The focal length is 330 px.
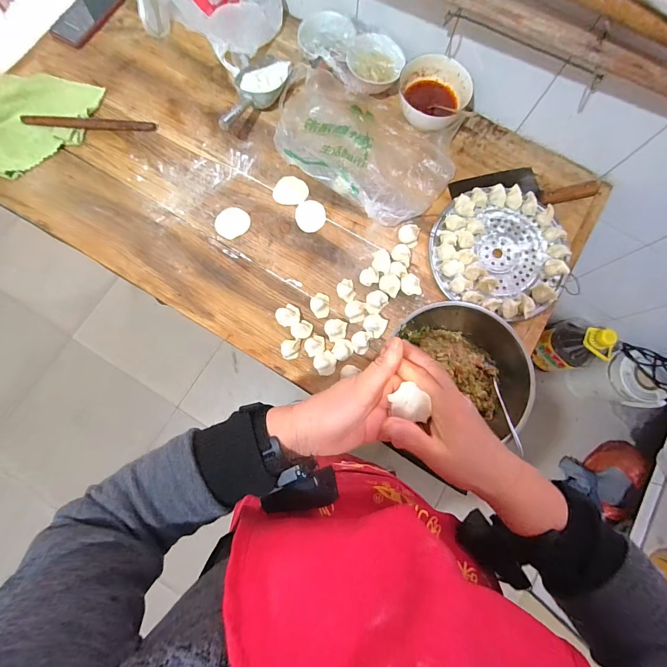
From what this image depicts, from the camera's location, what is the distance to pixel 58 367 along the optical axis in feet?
4.365

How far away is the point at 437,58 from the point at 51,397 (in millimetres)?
1729

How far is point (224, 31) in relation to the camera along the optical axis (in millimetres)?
698

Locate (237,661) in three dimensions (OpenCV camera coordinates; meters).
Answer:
(-0.046, 0.157, 0.159)

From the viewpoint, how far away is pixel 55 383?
1.350 m

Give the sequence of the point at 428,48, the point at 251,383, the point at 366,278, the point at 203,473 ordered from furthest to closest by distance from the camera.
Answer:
1. the point at 251,383
2. the point at 428,48
3. the point at 366,278
4. the point at 203,473

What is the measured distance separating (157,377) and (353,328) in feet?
4.422

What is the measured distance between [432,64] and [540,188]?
331 mm

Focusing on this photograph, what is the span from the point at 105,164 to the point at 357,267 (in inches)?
22.30

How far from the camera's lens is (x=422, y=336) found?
59.2cm

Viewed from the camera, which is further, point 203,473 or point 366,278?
point 366,278

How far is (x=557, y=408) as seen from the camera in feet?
4.305

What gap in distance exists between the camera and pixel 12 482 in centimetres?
134.2

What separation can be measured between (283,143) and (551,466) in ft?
4.805

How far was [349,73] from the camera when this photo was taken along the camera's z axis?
2.206ft

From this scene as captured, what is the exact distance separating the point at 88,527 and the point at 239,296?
0.425 m

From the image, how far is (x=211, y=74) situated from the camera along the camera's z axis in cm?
72.6

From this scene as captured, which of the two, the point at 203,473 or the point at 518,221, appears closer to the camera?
the point at 203,473

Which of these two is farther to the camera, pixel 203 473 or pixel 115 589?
pixel 203 473

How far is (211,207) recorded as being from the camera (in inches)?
26.08

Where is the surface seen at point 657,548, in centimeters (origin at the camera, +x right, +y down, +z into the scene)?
(90.0, 59.6, 92.2)

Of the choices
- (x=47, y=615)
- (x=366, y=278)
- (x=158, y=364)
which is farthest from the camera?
(x=158, y=364)

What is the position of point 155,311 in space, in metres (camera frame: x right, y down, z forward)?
(-0.823, -0.101, 1.532)
